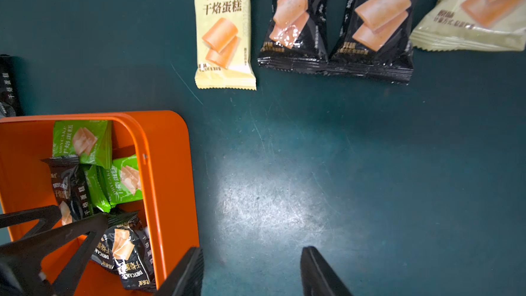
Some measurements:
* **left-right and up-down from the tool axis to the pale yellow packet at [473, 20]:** right by 5 in / up by 4 in
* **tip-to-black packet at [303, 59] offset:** right by 2 in / up by 3 in / forward by 4 in
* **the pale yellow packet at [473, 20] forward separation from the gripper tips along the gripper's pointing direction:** 3 in
